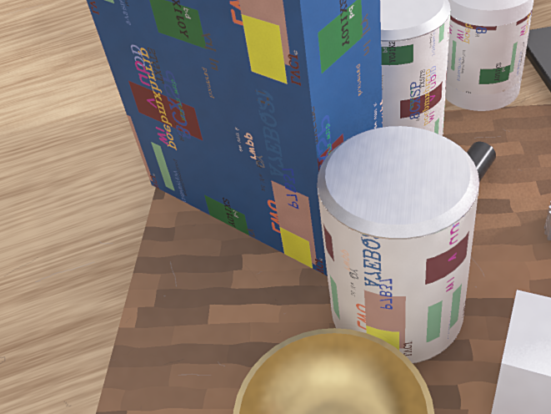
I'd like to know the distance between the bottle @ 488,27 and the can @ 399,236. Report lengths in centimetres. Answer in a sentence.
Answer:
From the bottle @ 488,27 to the can @ 399,236 it is 23.0 centimeters.
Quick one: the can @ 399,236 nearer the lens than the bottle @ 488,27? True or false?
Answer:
True
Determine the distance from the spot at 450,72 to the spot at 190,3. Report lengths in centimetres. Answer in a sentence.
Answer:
In the real scene, the spot at 450,72 and the spot at 190,3 are separated by 24.1 centimeters, point to point.
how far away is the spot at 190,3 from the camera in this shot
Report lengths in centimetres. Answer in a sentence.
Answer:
The picture puts the spot at 190,3 at a depth of 32.7 centimeters.
